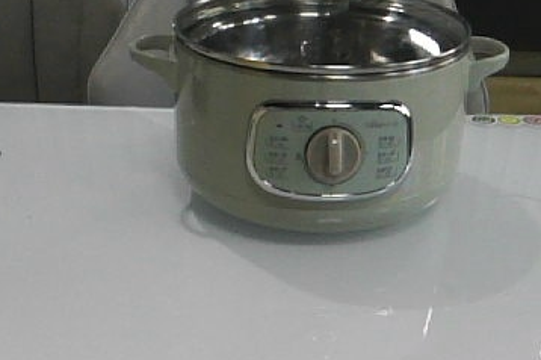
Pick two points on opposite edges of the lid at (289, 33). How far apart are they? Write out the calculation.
Actual size ≈ 23.3 cm
Edges: (177, 36), (469, 30)
Size in pixels = sqrt((469 - 177)^2 + (36 - 30)^2) = 292 px
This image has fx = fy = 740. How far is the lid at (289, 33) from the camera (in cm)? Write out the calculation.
Distance from the camera = focal length * actual size / size in pixels = 740 * 23.3 / 292 = 59.0 cm
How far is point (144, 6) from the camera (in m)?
0.907
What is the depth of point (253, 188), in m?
0.565
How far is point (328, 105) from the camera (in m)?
0.521
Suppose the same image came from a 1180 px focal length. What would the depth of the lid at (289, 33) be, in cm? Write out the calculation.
Distance from the camera = focal length * actual size / size in pixels = 1180 * 23.3 / 292 = 94.2 cm
